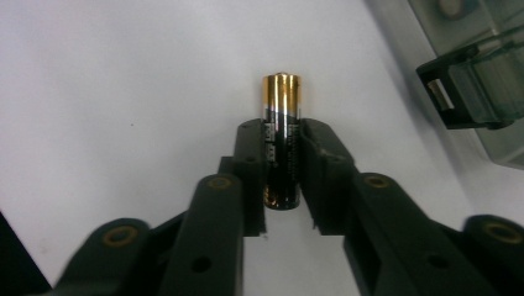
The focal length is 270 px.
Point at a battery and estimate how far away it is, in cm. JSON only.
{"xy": [281, 94], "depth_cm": 8.4}
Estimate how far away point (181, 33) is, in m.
0.104
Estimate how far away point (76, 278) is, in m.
0.049
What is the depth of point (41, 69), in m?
0.107
